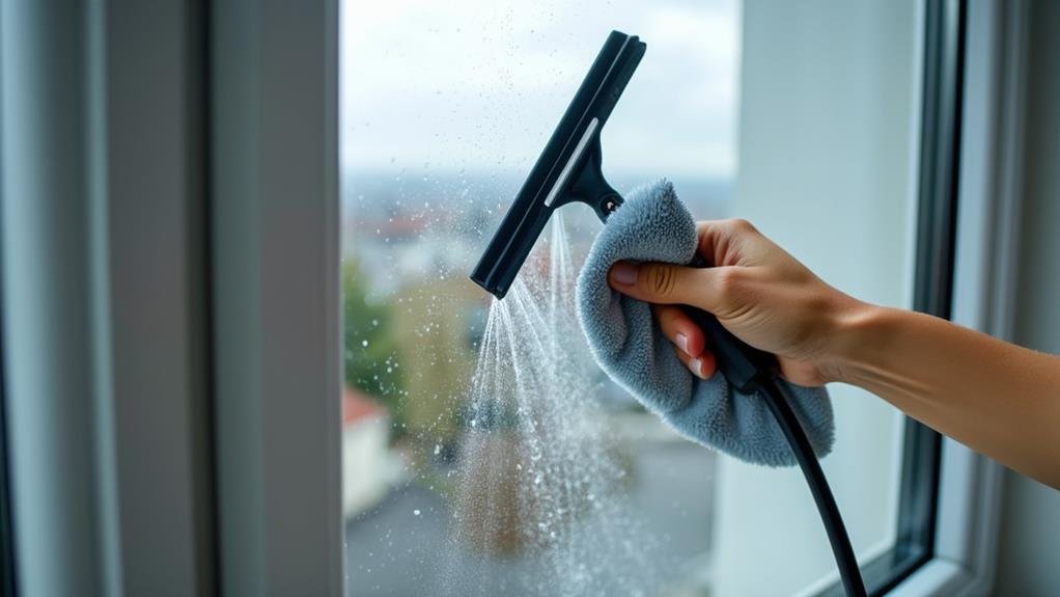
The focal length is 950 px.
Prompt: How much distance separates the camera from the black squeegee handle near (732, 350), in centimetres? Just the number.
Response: 64.2

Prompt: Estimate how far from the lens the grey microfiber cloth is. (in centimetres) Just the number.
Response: 64.1

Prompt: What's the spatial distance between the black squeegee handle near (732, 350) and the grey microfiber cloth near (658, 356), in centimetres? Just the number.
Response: 5.1

